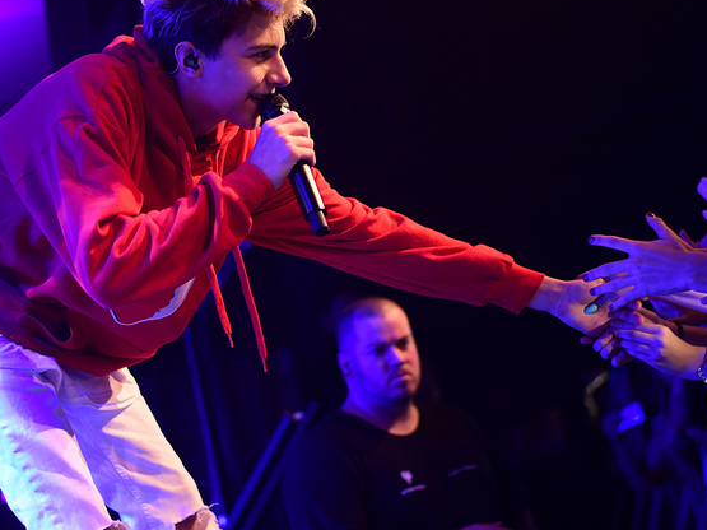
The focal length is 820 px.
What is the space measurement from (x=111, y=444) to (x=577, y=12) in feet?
8.75

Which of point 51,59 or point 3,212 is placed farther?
point 51,59

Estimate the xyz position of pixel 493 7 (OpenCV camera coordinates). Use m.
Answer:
(0.60, -1.11, 3.52)

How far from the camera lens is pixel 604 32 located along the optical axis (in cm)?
346

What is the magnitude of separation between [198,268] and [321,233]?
250mm

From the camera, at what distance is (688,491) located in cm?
357

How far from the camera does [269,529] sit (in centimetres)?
381

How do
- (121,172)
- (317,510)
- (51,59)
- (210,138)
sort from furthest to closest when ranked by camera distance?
(51,59) → (317,510) → (210,138) → (121,172)

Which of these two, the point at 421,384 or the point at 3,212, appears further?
the point at 421,384

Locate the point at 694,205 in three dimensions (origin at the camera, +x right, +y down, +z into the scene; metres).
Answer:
(1.45, -0.25, 3.50)

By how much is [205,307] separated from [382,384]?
90cm

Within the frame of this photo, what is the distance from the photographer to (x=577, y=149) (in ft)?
11.8

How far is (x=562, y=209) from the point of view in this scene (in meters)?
3.66

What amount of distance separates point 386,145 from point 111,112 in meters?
2.22

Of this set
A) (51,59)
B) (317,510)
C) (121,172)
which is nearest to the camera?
(121,172)

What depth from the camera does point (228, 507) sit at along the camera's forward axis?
3.56 meters

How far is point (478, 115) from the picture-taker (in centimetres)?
366

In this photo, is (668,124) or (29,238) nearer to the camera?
(29,238)

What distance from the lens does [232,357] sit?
12.1 feet

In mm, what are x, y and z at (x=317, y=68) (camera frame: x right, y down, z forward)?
(-155, -851, 3512)

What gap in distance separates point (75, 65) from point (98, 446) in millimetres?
816

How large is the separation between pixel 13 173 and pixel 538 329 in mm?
2815

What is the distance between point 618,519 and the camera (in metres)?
3.72
